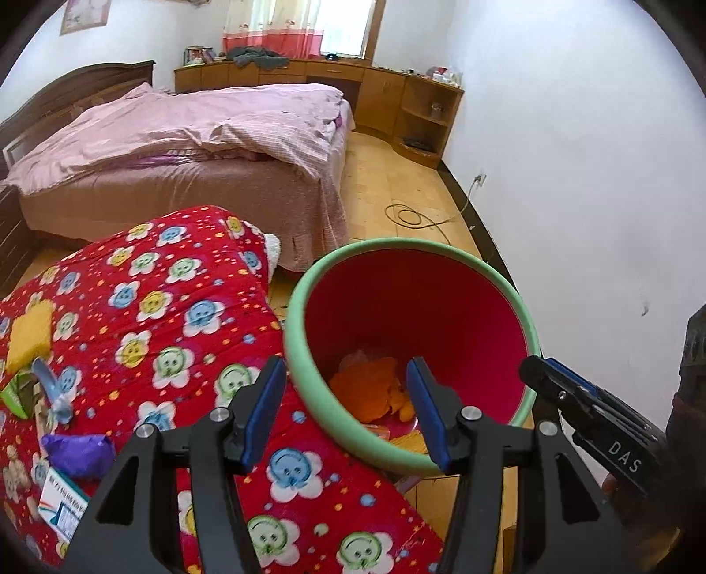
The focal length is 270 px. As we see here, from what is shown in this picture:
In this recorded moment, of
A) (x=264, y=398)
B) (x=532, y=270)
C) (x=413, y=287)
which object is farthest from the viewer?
(x=532, y=270)

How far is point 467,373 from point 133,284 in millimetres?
418

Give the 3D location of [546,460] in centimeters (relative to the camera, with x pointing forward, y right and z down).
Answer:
(4.9, 5.5, 4.7)

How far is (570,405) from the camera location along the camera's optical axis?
10.3 cm

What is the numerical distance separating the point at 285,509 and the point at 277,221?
73.9 cm

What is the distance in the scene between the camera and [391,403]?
0.38m

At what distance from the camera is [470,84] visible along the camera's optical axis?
59.15 inches

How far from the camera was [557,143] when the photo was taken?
0.76 m

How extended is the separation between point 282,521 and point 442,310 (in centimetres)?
30.1

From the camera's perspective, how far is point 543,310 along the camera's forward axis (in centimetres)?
87.2

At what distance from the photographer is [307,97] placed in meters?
1.19

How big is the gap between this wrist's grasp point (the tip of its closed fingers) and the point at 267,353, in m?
0.09

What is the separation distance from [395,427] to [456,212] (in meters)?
1.64

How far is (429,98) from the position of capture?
1947mm

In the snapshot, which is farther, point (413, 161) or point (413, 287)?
point (413, 161)

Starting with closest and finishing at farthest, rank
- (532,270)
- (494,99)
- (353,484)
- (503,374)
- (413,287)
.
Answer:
(353,484)
(503,374)
(413,287)
(532,270)
(494,99)

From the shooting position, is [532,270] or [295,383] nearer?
[295,383]

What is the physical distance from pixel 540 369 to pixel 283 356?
18.1cm

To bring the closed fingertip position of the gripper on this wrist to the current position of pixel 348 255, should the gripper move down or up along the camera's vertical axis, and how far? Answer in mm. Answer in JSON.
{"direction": "up", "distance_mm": 71}

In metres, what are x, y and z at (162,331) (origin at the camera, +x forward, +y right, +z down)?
(0.191, -0.161, 0.034)

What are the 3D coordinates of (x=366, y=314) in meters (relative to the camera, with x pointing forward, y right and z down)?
(0.359, 0.021, 0.029)

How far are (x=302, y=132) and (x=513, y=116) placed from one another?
47.37 inches

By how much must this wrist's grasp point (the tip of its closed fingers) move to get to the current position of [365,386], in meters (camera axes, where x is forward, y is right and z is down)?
(0.254, 0.022, 0.105)

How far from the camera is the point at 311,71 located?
2146mm

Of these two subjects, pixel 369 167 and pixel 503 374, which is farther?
pixel 369 167

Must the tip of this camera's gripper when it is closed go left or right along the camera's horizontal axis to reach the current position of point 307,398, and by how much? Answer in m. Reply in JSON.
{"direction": "left", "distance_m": 0.028}

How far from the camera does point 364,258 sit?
0.29m
